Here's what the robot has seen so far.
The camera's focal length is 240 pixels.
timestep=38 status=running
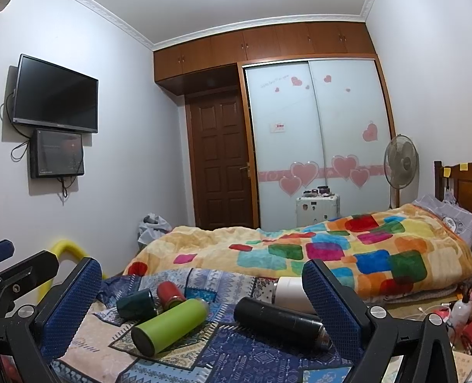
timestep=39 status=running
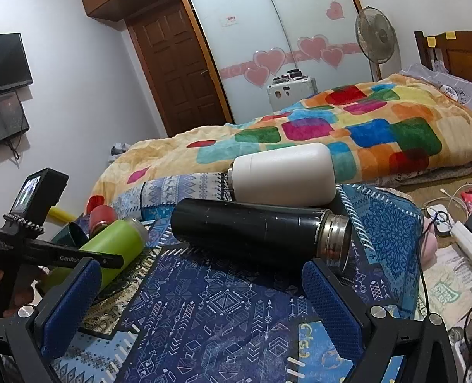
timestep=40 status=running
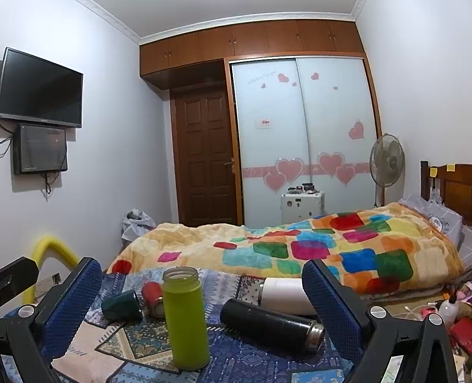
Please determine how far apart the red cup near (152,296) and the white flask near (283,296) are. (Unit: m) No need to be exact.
0.3 metres
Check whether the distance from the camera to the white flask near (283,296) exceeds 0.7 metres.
No
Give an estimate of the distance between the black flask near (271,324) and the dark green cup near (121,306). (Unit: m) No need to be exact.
0.3 metres
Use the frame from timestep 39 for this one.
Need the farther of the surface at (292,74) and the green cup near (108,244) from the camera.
The surface at (292,74)
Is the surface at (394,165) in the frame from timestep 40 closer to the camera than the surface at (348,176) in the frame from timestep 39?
No
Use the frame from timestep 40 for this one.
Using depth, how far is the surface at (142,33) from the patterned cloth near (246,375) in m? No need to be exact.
3.1 metres
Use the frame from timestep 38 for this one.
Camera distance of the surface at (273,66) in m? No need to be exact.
2.3 metres
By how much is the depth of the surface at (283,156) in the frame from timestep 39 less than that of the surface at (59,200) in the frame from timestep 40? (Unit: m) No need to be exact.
1.0 metres
